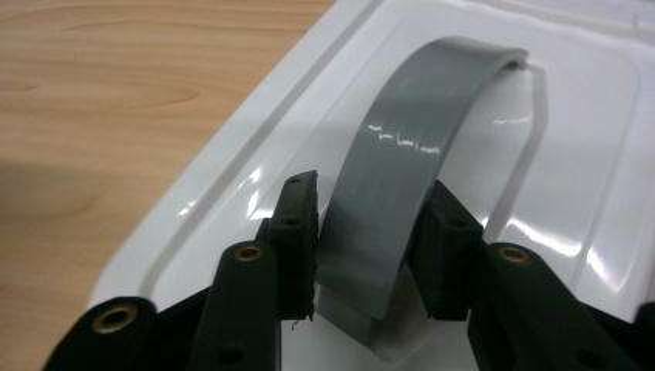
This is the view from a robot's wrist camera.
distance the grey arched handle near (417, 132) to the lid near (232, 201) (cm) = 8.4
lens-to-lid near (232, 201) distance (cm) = 13.7
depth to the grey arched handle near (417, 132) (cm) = 8.2
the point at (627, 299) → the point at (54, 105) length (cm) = 26.1
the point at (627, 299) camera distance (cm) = 10.5
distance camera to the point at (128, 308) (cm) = 6.0
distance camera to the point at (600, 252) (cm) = 11.2
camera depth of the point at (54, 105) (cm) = 17.6
